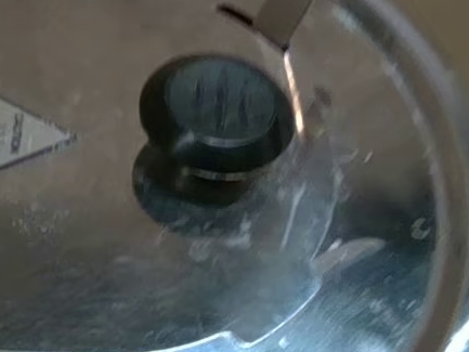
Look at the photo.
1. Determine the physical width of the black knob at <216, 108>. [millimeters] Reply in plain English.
43 mm wide.
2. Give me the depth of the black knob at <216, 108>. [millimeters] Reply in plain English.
I'd say 195 mm.
